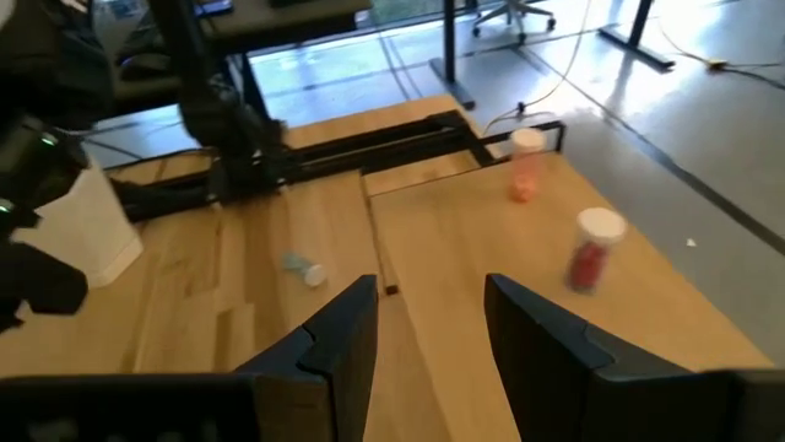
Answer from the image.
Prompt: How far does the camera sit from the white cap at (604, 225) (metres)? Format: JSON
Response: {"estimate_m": 0.24}

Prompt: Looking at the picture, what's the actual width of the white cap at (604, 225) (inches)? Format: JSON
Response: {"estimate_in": 1}

